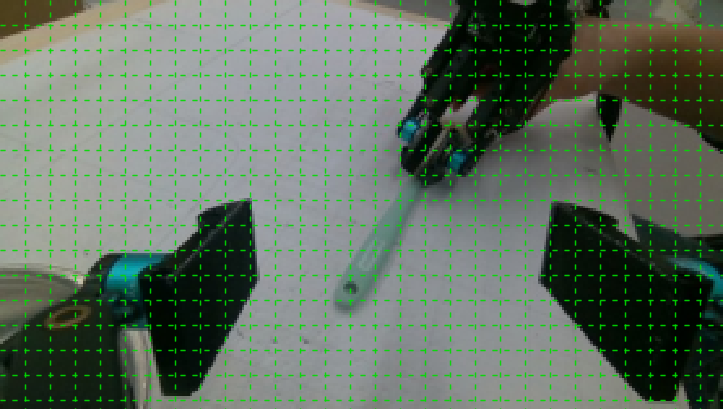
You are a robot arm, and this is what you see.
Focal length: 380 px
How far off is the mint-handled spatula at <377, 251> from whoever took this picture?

220 mm

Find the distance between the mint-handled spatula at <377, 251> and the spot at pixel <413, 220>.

37 mm

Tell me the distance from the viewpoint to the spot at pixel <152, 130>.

273 mm

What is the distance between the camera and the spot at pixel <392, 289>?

203 mm

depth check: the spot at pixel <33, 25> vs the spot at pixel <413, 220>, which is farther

the spot at pixel <33, 25>

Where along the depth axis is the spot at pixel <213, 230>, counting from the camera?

79 mm

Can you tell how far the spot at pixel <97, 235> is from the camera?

203 mm

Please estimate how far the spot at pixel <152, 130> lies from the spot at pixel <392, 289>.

209 mm

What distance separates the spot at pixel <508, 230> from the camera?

245 mm

